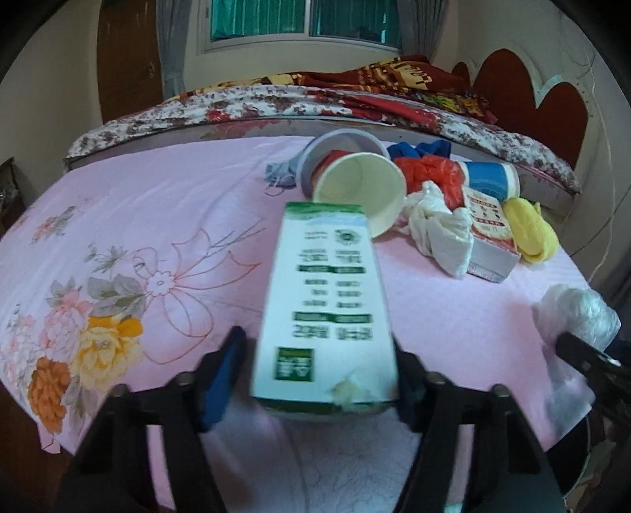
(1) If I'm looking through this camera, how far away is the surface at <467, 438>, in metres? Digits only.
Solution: 0.08
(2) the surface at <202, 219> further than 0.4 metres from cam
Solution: no
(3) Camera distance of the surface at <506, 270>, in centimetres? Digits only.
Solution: 15
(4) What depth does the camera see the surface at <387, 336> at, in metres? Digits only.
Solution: 0.09
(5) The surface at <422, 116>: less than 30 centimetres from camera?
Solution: no
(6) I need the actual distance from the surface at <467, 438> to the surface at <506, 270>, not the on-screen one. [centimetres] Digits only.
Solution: 14
